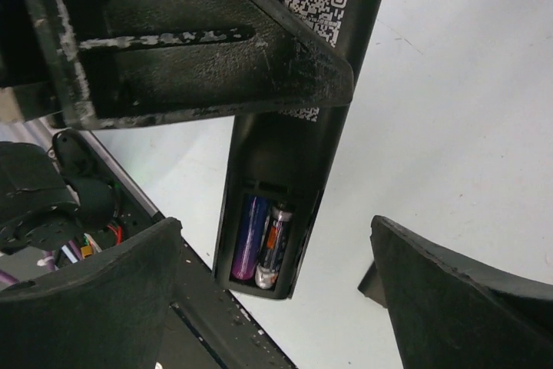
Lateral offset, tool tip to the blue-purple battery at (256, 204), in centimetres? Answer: left by 0.7 centimeters
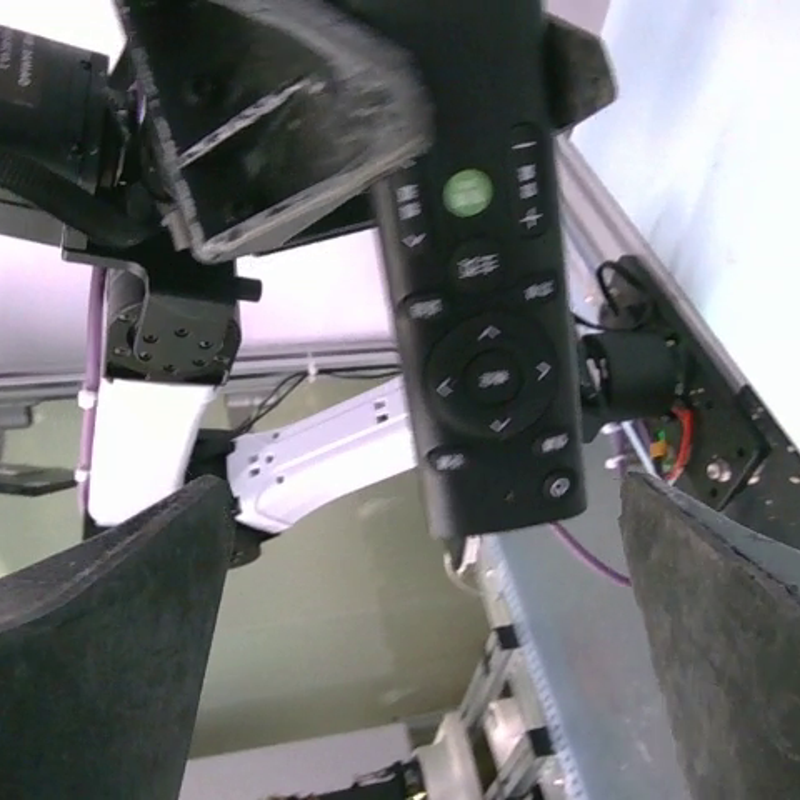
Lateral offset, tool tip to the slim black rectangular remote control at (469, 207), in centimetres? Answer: right by 0.8 centimeters
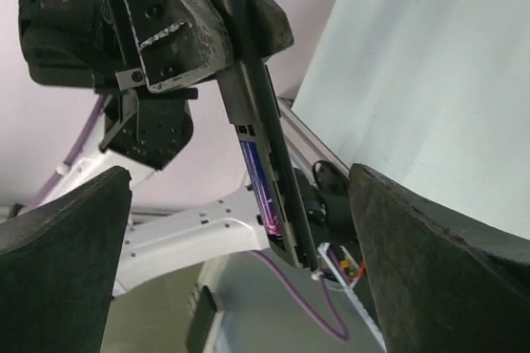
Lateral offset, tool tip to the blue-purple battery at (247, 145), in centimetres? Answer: right by 0.3 centimeters
